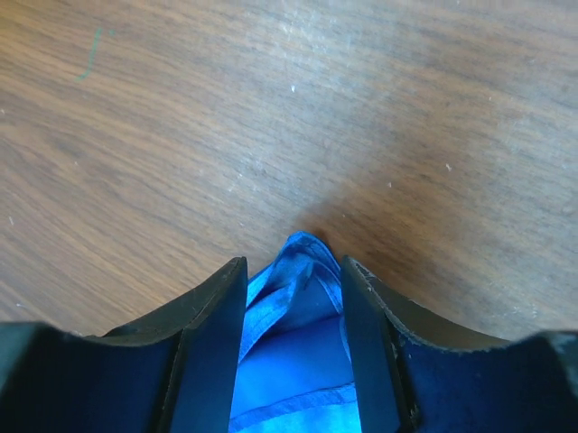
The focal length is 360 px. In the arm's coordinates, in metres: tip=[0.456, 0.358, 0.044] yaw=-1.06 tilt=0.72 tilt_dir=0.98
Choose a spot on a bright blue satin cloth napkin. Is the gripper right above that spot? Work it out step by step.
Bright blue satin cloth napkin: pixel (293, 383)
Where the gripper would land: (308, 250)
Gap right in the picture ≈ -0.005 m
Gap up in the picture ≈ -0.073 m
Picture right, in the arm's axes = (cos(yaw), sin(yaw)) = (cos(-1.06), sin(-1.06)) = (0.489, -0.872)
Picture up, in the arm's axes = (-sin(yaw), cos(yaw)) = (0.872, 0.489)
Move = gap right * picture right + gap up * picture up = -0.005 * (0.489, -0.872) + (-0.073) * (0.872, 0.489) = (-0.066, -0.031) m
Target = tip + move = (0.456, 0.358) + (-0.066, -0.031) = (0.390, 0.327) m
Distance to move = sqrt((-0.066)^2 + (-0.031)^2) = 0.073 m
Lined up (within 0.02 m)? 0.073 >= 0.02, so no
